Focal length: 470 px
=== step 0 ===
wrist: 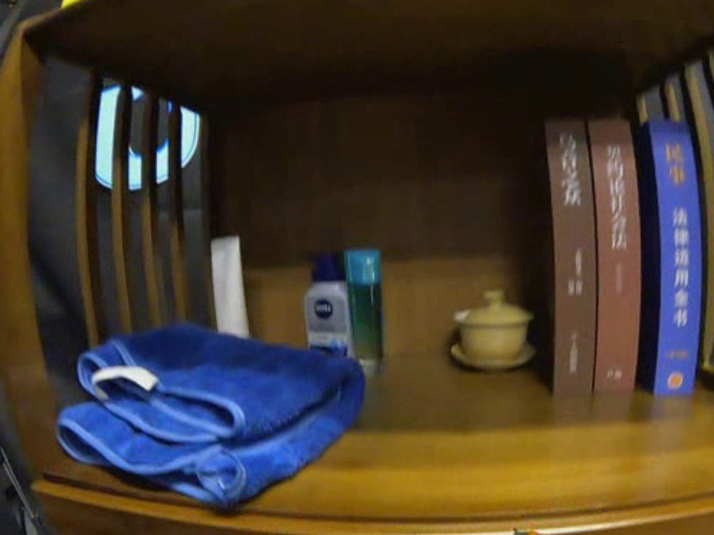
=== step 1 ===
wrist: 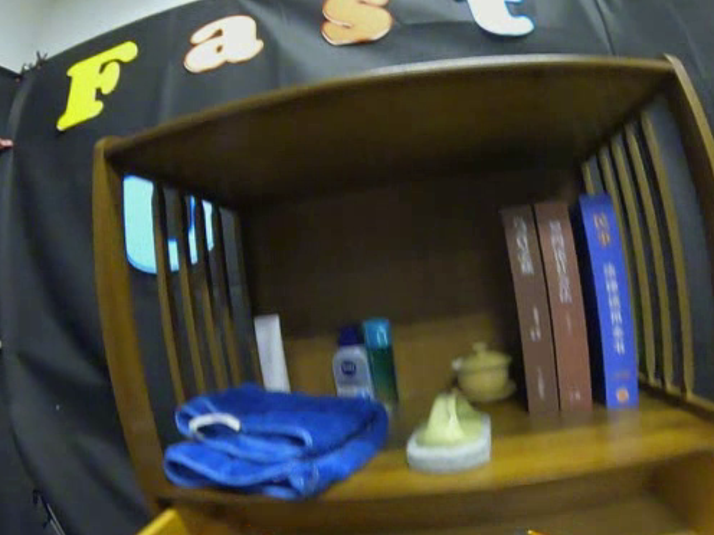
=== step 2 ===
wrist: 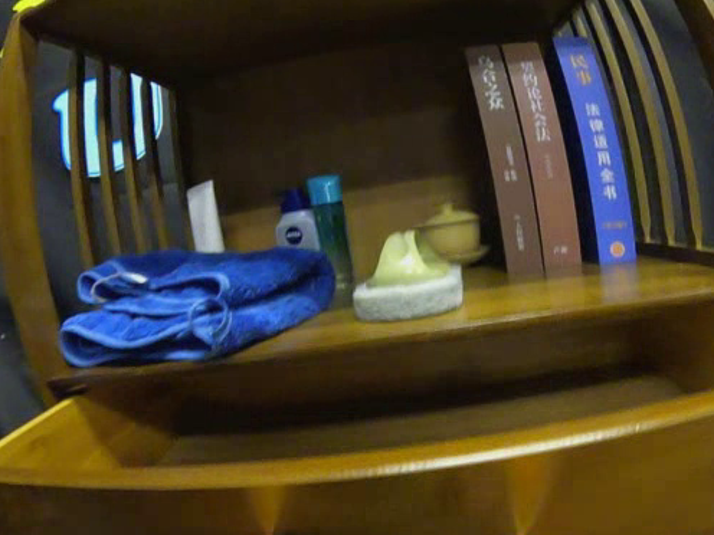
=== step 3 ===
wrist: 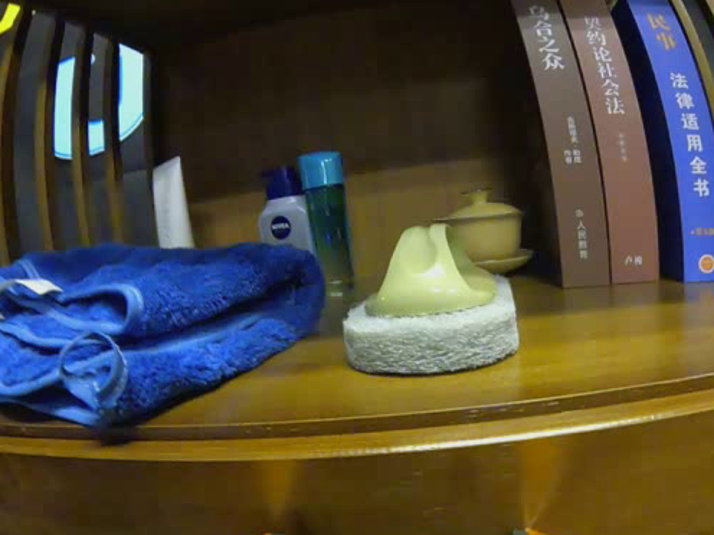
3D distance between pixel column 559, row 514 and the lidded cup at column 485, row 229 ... 11 inches
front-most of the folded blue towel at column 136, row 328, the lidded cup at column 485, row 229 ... the folded blue towel
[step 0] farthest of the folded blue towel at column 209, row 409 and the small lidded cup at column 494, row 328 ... the small lidded cup
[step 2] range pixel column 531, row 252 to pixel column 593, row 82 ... 8 inches
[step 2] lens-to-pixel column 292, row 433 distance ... 15 inches
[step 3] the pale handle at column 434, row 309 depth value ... 7 inches
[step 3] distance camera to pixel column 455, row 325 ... 7 inches
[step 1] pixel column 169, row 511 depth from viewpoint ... 14 inches
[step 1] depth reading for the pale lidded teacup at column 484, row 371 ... 22 inches
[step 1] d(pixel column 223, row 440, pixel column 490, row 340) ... 16 inches
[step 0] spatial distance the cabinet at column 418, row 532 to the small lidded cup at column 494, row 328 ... 11 inches
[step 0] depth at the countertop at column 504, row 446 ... 10 inches
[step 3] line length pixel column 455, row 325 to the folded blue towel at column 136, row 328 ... 5 inches
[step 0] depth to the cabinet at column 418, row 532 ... 7 inches
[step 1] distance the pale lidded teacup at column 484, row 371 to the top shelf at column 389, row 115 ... 14 inches
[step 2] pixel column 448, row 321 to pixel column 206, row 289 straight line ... 6 inches
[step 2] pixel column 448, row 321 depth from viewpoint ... 11 inches
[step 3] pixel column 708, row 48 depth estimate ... 11 inches
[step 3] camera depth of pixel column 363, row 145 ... 19 inches
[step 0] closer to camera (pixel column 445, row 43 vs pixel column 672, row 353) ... pixel column 672, row 353
